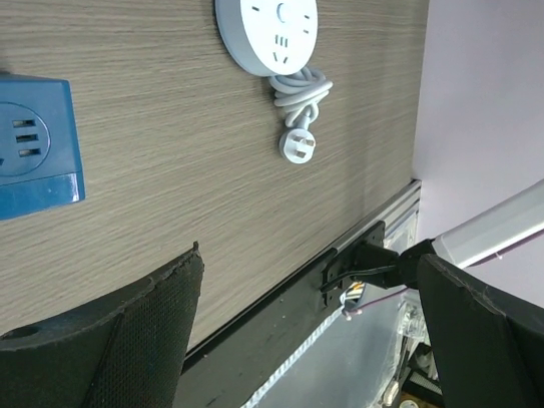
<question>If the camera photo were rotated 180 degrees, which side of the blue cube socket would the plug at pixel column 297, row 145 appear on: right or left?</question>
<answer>Left</answer>
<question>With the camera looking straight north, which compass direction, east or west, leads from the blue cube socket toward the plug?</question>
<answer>East</answer>
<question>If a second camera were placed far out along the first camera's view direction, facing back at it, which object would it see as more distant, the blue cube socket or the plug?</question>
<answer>The blue cube socket</answer>
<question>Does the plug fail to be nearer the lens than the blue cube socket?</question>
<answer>Yes</answer>
